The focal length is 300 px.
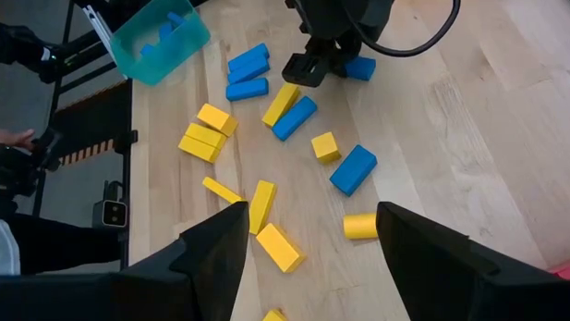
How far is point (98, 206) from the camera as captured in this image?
0.489 meters

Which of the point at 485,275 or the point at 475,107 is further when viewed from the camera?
the point at 475,107

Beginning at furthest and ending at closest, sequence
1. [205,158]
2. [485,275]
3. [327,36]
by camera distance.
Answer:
[205,158], [327,36], [485,275]

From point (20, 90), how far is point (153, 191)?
2847 millimetres

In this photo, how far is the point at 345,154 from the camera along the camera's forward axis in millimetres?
419

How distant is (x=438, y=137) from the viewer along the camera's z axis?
14.98 inches

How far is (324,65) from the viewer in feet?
1.261

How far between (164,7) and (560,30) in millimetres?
656

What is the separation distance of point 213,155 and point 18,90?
117.00 inches

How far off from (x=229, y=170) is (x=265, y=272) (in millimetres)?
167

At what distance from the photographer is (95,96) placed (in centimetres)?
206.9

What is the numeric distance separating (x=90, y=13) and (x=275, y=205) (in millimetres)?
555

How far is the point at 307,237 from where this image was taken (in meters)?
0.402

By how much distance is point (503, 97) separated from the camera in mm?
367

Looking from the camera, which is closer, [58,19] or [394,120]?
[394,120]

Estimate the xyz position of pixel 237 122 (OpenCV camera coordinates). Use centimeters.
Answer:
(-7.9, -6.3, 50.2)

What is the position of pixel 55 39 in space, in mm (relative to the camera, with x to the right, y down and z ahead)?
(-1946, -1028, 2534)

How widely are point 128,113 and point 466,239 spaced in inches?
26.31

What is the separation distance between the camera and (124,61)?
0.613m

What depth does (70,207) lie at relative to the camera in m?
1.792

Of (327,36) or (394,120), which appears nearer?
(327,36)

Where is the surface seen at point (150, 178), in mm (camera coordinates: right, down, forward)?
(-243, 32, 539)

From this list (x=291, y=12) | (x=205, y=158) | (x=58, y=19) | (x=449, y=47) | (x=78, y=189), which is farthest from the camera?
(x=58, y=19)
